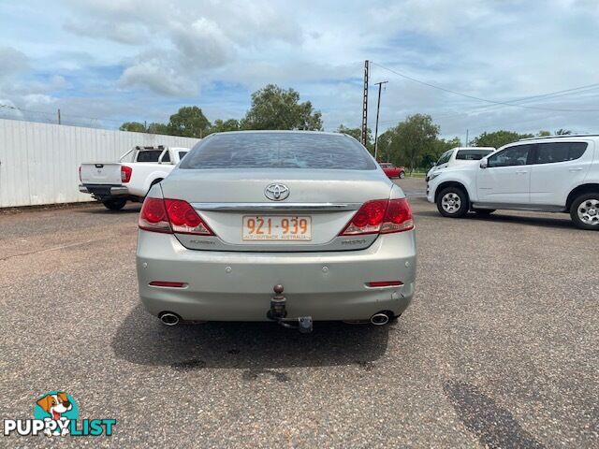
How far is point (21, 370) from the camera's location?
269 cm

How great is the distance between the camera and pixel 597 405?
93.5 inches

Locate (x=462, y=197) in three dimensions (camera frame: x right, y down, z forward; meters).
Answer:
(3.82, -0.62, 10.47)

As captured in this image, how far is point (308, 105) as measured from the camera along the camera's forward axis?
60.8 metres

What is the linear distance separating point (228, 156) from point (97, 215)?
9.13m

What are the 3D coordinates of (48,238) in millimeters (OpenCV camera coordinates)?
(-4177, 241, 7441)

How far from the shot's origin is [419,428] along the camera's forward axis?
216 cm

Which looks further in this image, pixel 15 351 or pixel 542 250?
pixel 542 250

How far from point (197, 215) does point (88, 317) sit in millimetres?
1745

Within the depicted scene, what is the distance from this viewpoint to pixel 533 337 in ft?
10.9

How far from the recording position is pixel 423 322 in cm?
359

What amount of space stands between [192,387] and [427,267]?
3.73 meters

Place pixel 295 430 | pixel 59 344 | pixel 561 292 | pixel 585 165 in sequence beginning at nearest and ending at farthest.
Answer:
pixel 295 430
pixel 59 344
pixel 561 292
pixel 585 165

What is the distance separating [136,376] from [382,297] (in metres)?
1.52

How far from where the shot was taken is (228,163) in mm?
2990

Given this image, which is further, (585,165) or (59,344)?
(585,165)

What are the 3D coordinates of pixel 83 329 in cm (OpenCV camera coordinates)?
(-161, 79, 335)

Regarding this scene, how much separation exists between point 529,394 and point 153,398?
206 cm

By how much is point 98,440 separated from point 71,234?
675cm

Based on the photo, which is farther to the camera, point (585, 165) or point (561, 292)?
point (585, 165)

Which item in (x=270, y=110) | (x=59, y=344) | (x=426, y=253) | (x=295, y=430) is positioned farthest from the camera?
(x=270, y=110)

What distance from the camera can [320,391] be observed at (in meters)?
2.50

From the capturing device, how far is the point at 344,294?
254cm
